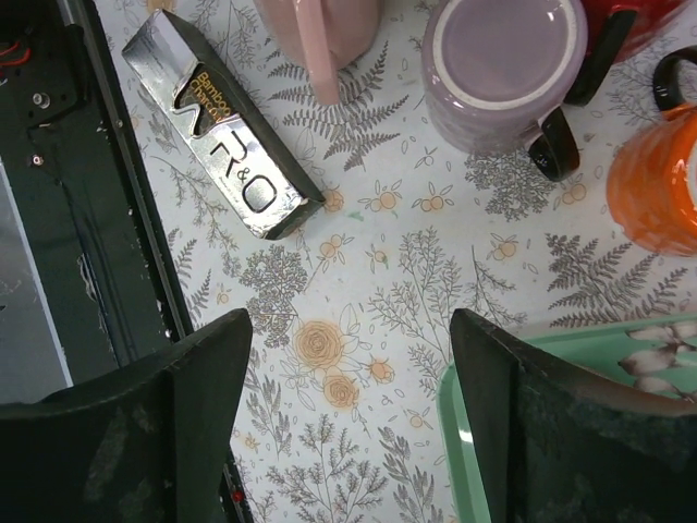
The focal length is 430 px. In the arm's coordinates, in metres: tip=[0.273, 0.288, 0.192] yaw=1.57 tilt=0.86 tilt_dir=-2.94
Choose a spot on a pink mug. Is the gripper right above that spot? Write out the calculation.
Pink mug: at (322, 35)
Going straight down, the gripper lands at: (405, 283)
Error right in the picture ≈ -0.037 m
Error up in the picture ≈ 0.149 m
Picture right, in the arm's axes = (cos(yaw), sin(yaw)) = (cos(1.57), sin(1.57)) = (0.001, 1.000)
Picture up, in the arm's axes = (-sin(yaw), cos(yaw)) = (-1.000, 0.001)
Move = error right × picture right + error up × picture up = -0.037 × (0.001, 1.000) + 0.149 × (-1.000, 0.001) = (-0.149, -0.037) m
Goal = tip + move = (0.273, 0.288) + (-0.149, -0.037) = (0.124, 0.251) m
Length of the move = √((-0.149)² + (-0.037)²) = 0.154 m
Lined up (within 0.02 m)? 0.154 ≥ 0.02, so no
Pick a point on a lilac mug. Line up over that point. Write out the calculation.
Lilac mug: at (502, 60)
Going straight down, the gripper lands at: (405, 283)
Error right in the picture ≈ 0.061 m
Error up in the picture ≈ 0.123 m
Picture right, in the arm's axes = (cos(yaw), sin(yaw)) = (cos(1.57), sin(1.57)) = (0.001, 1.000)
Picture up, in the arm's axes = (-sin(yaw), cos(yaw)) = (-1.000, 0.001)
Move = error right × picture right + error up × picture up = 0.061 × (0.001, 1.000) + 0.123 × (-1.000, 0.001) = (-0.123, 0.061) m
Goal = tip + move = (0.273, 0.288) + (-0.123, 0.061) = (0.150, 0.349) m
Length of the move = √((-0.123)² + 0.061²) = 0.137 m
Lined up to begin with (within 0.02 m)? 0.137 ≥ 0.02, so no
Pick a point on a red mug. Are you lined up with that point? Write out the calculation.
Red mug: at (623, 26)
Going straight down, the gripper lands at: (405, 283)
Error right in the picture ≈ 0.121 m
Error up in the picture ≈ 0.140 m
Picture right, in the arm's axes = (cos(yaw), sin(yaw)) = (cos(1.57), sin(1.57)) = (0.001, 1.000)
Picture up, in the arm's axes = (-sin(yaw), cos(yaw)) = (-1.000, 0.001)
Move = error right × picture right + error up × picture up = 0.121 × (0.001, 1.000) + 0.140 × (-1.000, 0.001) = (-0.140, 0.121) m
Goal = tip + move = (0.273, 0.288) + (-0.140, 0.121) = (0.133, 0.409) m
Length of the move = √((-0.140)² + 0.121²) = 0.185 m
Lined up (within 0.02 m)? 0.185 ≥ 0.02, so no
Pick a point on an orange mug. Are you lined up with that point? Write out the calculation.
Orange mug: at (651, 179)
Going straight down, the gripper lands at: (405, 283)
Error right in the picture ≈ 0.139 m
Error up in the picture ≈ 0.062 m
Picture right, in the arm's axes = (cos(yaw), sin(yaw)) = (cos(1.57), sin(1.57)) = (0.001, 1.000)
Picture up, in the arm's axes = (-sin(yaw), cos(yaw)) = (-1.000, 0.001)
Move = error right × picture right + error up × picture up = 0.139 × (0.001, 1.000) + 0.062 × (-1.000, 0.001) = (-0.062, 0.139) m
Goal = tip + move = (0.273, 0.288) + (-0.062, 0.139) = (0.211, 0.427) m
Length of the move = √((-0.062)² + 0.139²) = 0.152 m
Lined up (within 0.02 m)? 0.152 ≥ 0.02, so no
